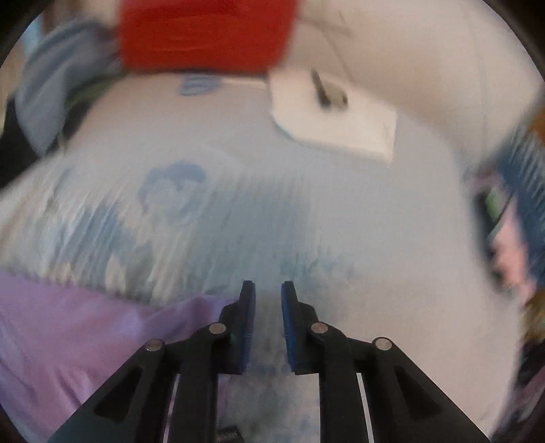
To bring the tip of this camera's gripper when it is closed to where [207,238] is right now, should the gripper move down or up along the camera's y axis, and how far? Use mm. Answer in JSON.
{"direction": "up", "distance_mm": 31}

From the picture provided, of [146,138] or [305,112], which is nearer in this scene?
[146,138]

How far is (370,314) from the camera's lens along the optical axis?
0.461 ft

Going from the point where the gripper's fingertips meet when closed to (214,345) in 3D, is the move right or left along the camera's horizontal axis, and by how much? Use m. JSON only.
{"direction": "left", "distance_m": 0.022}

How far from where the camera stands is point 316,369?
6.5 cm

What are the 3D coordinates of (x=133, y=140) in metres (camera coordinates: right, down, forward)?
(-0.153, -0.101, 0.184)

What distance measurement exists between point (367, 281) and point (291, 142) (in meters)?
0.151

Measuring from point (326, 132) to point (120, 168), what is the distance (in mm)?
229

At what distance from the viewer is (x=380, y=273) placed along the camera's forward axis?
15.6 centimetres

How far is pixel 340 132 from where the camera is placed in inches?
8.84

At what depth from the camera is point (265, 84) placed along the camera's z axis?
0.839 feet

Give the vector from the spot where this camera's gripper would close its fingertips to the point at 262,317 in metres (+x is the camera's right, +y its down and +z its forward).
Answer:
(-0.006, 0.021, 0.002)

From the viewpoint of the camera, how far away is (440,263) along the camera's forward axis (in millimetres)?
168

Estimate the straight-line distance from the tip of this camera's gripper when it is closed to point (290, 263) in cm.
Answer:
2.8

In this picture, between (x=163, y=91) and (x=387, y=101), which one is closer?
(x=163, y=91)

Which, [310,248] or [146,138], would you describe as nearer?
[310,248]

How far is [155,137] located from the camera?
0.188 meters

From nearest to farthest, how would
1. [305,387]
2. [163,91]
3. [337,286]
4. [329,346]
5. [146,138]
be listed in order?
[329,346]
[305,387]
[337,286]
[146,138]
[163,91]

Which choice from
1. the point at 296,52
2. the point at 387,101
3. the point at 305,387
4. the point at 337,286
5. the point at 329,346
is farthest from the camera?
the point at 296,52

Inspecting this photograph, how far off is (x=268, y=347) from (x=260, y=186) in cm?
12.5

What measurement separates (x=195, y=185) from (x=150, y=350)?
0.448ft

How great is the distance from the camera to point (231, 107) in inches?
8.69

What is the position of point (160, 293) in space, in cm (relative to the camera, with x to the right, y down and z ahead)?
(-7.5, 4.3, 12.7)

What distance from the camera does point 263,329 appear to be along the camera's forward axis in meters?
0.128

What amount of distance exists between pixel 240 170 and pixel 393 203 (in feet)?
0.514

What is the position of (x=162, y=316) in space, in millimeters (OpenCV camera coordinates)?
(-71, 57, 119)
